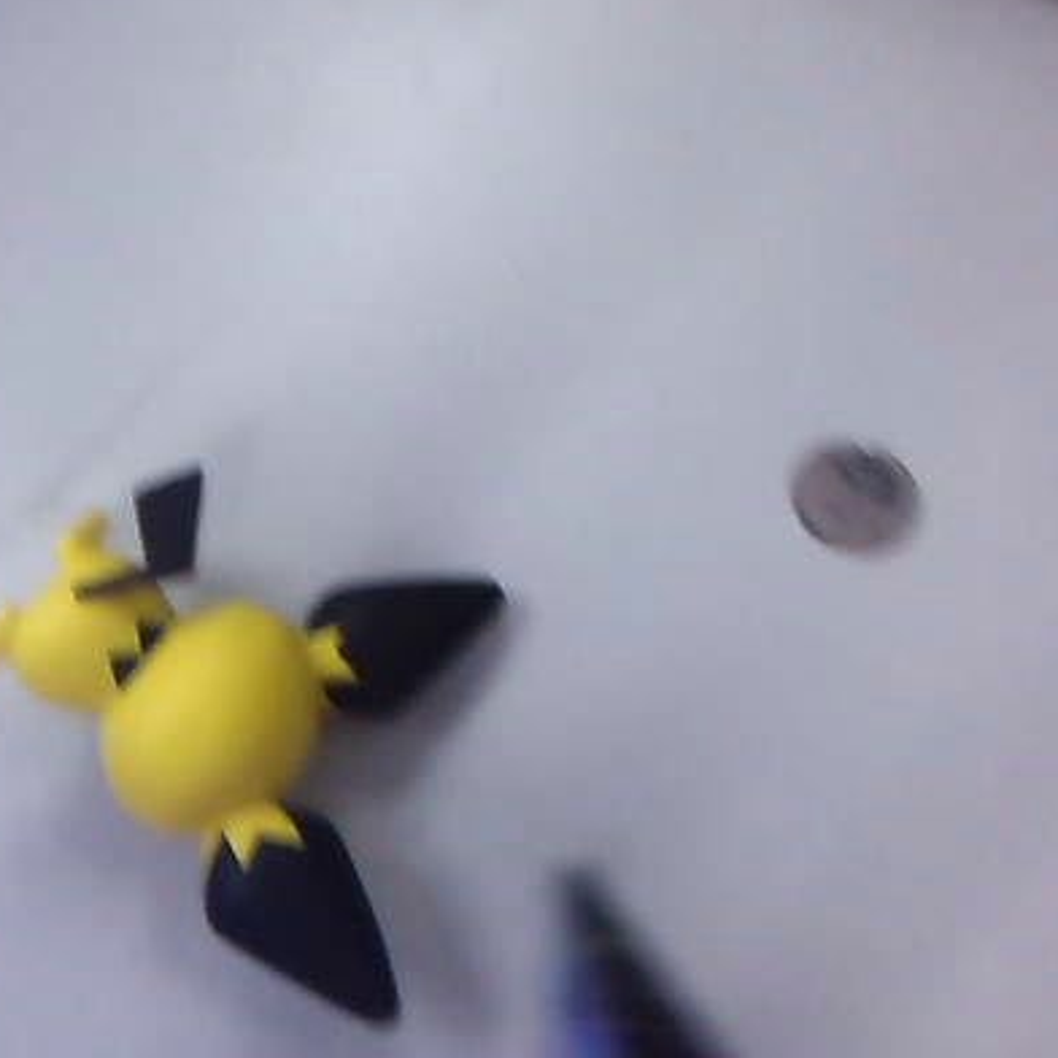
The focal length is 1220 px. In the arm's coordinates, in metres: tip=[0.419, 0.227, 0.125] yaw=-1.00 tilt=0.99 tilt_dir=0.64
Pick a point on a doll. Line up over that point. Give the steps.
Doll: pixel (198, 692)
Where the gripper would land: (356, 923)
Offset right in the picture: about -0.020 m
Offset up in the picture: about 0.028 m
Picture right, in the arm's axes = (cos(yaw), sin(yaw)) = (cos(-1.00), sin(-1.00)) = (0.540, -0.841)
Picture up, in the arm's axes = (-sin(yaw), cos(yaw)) = (0.841, 0.540)
Move = offset right * picture right + offset up * picture up = -0.020 * (0.540, -0.841) + 0.028 * (0.841, 0.540) = (0.013, 0.032) m
Target = tip + move = (0.419, 0.227) + (0.013, 0.032) = (0.432, 0.259) m
Distance to move = sqrt(0.013^2 + 0.032^2) = 0.035 m
Lined up already (within 0.02 m)? 0.035 >= 0.02, so no
